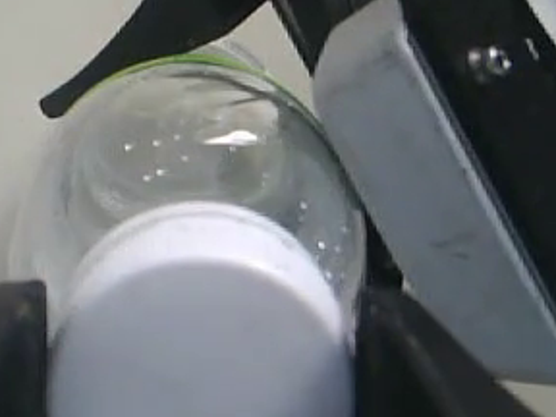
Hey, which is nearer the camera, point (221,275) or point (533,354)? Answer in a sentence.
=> The nearer to the camera, of point (221,275) and point (533,354), is point (221,275).
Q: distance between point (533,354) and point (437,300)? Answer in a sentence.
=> Point (437,300) lies at a distance from point (533,354) of about 1.8 cm.
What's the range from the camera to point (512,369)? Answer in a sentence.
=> Measured from the camera, point (512,369) is 18.0 cm away.
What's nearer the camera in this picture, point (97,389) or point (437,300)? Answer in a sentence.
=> Looking at point (97,389) and point (437,300), what sits nearer the lens is point (97,389).
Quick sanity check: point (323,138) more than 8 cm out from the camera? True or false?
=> true
